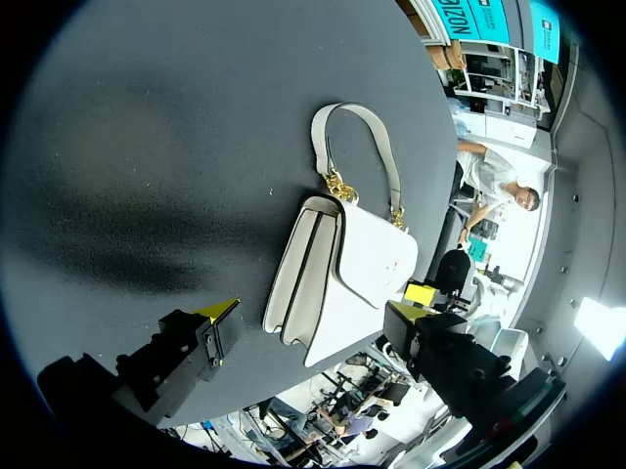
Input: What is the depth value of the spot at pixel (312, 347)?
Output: 0.142m
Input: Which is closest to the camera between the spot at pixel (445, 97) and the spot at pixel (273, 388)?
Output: the spot at pixel (273, 388)
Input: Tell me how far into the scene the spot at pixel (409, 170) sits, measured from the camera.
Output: 0.304m
